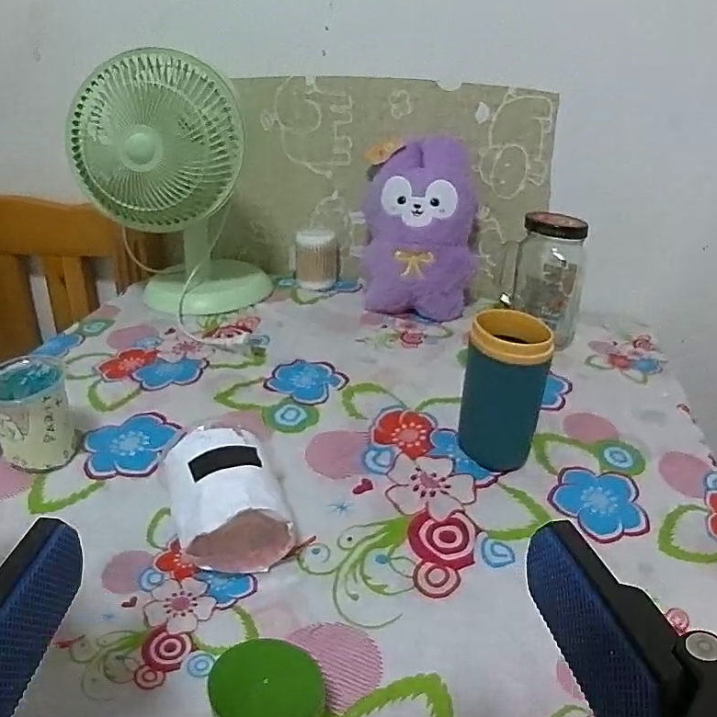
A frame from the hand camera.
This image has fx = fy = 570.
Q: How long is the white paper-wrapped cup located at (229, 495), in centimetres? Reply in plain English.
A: The length of the white paper-wrapped cup located at (229, 495) is about 9.4 cm.
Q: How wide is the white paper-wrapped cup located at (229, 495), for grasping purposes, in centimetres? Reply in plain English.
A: The estimated width of the white paper-wrapped cup located at (229, 495) is 6.7 cm.
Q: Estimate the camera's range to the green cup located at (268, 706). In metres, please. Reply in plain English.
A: From the viewpoint of this photo, the green cup located at (268, 706) is 0.203 m away.
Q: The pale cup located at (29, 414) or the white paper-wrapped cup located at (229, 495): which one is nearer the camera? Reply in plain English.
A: Between the pale cup located at (29, 414) and the white paper-wrapped cup located at (229, 495), the one more in the foreground is the white paper-wrapped cup.
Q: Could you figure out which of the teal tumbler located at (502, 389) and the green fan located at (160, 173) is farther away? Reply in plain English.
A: Between the teal tumbler located at (502, 389) and the green fan located at (160, 173), the greater distance from the camera belongs to the green fan.
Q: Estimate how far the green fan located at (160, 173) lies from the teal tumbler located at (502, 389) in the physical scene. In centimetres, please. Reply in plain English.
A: Going straight from the teal tumbler located at (502, 389) to the green fan located at (160, 173) covers 42.4 cm.
